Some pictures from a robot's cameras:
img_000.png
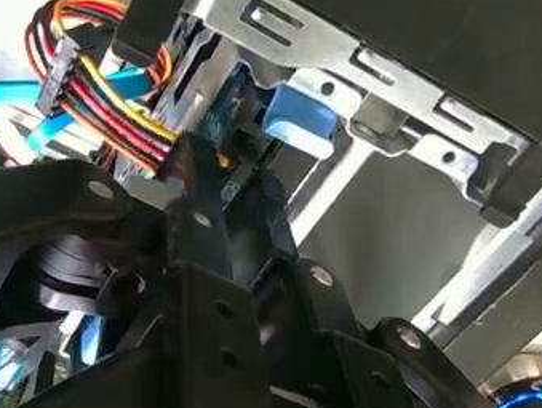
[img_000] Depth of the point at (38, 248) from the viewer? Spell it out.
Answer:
Ten centimetres.
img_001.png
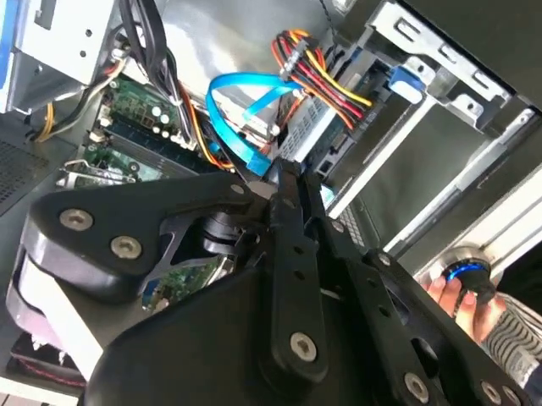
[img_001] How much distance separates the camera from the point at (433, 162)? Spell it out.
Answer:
Twenty-three centimetres.
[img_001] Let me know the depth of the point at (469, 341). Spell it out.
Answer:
Nine centimetres.
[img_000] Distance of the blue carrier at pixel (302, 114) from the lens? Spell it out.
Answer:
Fifteen centimetres.
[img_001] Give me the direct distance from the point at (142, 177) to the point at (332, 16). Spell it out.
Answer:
Twenty-four centimetres.
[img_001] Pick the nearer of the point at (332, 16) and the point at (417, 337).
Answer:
The point at (417, 337).
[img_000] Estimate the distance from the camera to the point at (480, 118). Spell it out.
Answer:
Fourteen centimetres.
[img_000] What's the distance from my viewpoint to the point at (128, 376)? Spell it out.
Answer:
Eight centimetres.
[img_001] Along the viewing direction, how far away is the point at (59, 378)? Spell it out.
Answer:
Thirty centimetres.
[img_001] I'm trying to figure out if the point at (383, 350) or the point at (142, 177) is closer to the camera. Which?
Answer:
The point at (383, 350).
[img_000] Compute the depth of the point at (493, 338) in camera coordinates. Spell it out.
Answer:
Seventeen centimetres.
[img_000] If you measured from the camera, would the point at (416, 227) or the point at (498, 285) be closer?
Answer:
The point at (498, 285).
